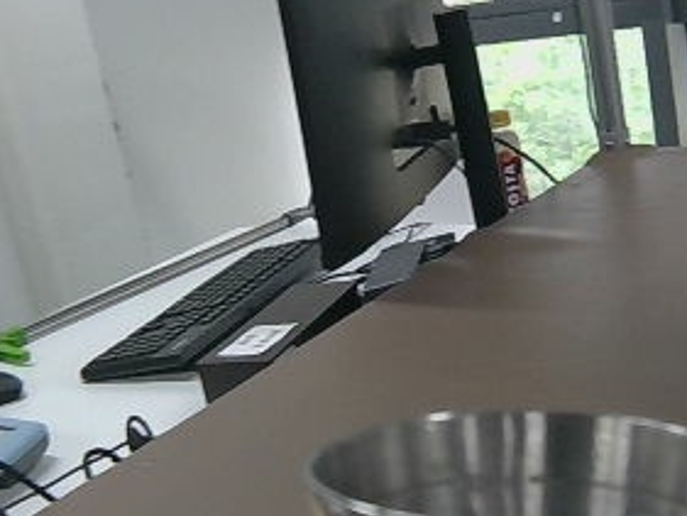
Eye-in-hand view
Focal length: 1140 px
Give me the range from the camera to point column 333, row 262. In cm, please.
107 centimetres
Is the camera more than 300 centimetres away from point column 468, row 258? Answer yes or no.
no
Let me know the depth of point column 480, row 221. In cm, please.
127 centimetres
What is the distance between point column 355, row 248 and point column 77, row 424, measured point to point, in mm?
356 millimetres
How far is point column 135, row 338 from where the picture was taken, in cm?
137 centimetres
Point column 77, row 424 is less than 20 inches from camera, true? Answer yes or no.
no
